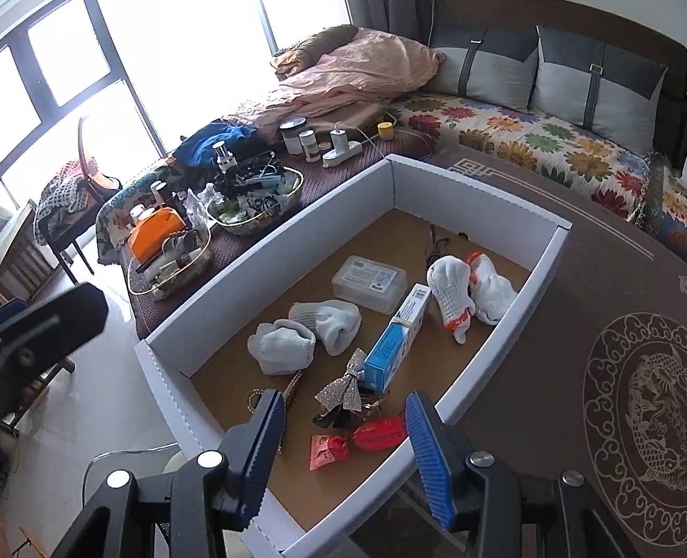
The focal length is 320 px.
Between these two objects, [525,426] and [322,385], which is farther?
[322,385]

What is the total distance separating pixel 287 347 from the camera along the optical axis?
350 mm

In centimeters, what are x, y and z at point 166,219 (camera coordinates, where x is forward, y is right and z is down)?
(68.1, -42.4, -15.4)

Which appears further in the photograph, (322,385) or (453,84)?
(453,84)

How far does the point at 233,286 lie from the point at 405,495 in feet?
1.071

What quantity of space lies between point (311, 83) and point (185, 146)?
54.4 cm

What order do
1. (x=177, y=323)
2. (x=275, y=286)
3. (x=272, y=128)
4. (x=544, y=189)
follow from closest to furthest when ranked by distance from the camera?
(x=177, y=323), (x=275, y=286), (x=544, y=189), (x=272, y=128)

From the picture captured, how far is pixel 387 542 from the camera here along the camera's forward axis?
0.232m

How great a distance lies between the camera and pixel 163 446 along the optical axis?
2.957 feet

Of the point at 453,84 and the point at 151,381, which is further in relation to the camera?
the point at 453,84

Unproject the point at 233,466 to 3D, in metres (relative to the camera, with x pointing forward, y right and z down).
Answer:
(0.071, -0.030, 0.049)

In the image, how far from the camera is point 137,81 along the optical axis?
193.8cm

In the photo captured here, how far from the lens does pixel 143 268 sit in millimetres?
665

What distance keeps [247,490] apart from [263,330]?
1.047ft

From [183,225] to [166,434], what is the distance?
2.530 ft

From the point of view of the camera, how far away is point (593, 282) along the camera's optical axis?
38.5cm

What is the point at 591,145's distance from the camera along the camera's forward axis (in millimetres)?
811

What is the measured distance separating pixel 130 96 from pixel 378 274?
114.93 inches

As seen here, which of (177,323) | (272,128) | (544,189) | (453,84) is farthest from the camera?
(453,84)

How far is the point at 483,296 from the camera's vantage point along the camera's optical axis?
1.179ft

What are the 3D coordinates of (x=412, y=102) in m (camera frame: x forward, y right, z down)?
(1.218, 0.296, -0.777)

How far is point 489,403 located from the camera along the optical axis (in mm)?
311

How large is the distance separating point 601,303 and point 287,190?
26.98 inches
